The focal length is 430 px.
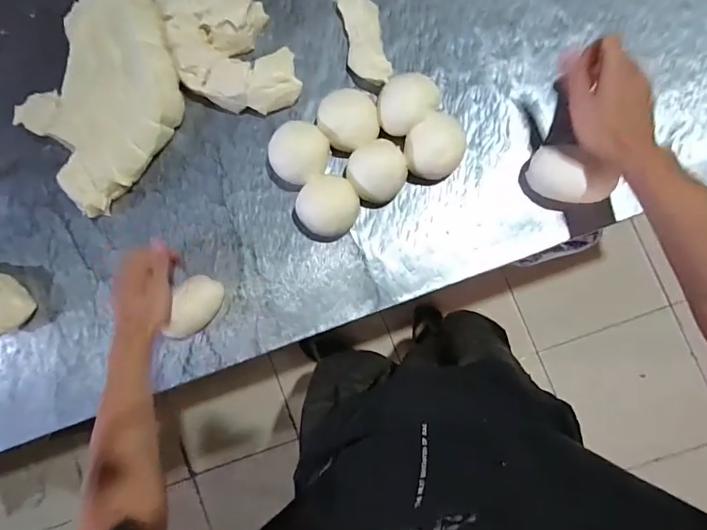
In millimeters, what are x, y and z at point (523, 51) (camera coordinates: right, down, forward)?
(216, -272, 549)

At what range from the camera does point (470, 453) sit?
339 millimetres

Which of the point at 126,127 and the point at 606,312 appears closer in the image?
the point at 126,127

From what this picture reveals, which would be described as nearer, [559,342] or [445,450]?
[445,450]

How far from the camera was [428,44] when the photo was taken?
569mm

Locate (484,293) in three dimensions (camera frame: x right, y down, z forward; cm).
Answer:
(42.1, 9.1, 140.7)

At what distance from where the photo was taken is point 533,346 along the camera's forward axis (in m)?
1.37

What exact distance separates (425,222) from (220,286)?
292 mm

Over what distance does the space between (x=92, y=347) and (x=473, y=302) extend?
1.11m

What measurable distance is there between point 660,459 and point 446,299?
2.279ft

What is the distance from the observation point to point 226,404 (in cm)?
149.4

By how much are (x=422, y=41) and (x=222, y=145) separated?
307 mm

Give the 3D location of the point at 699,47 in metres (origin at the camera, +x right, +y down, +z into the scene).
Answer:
(0.416, -0.263, 0.526)

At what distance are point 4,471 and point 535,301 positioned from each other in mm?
2101

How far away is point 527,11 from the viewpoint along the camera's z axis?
548 mm

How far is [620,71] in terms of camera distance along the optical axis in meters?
0.45

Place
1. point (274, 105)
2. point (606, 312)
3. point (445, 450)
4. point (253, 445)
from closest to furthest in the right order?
point (445, 450), point (274, 105), point (606, 312), point (253, 445)

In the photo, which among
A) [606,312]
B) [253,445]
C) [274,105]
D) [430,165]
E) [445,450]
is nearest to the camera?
[445,450]

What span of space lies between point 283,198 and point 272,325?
175 mm

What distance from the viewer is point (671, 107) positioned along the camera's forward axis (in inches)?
20.89

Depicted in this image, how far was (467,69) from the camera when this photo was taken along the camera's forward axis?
55.9cm

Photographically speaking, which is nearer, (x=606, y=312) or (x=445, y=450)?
(x=445, y=450)

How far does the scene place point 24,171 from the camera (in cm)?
63.4
